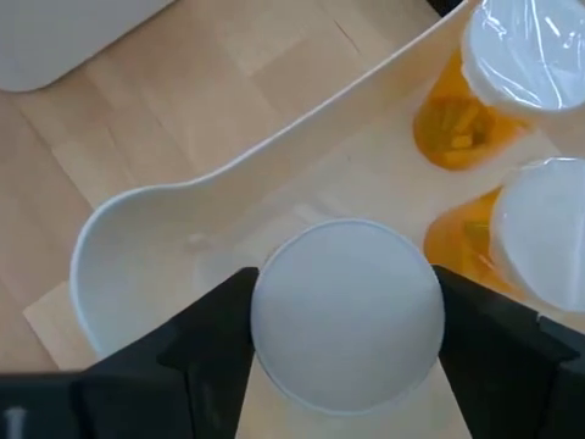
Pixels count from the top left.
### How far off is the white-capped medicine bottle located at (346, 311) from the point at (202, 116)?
0.132 m

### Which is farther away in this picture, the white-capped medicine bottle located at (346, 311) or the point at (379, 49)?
the point at (379, 49)

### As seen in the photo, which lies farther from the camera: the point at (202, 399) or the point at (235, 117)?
the point at (235, 117)

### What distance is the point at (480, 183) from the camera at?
0.179 m

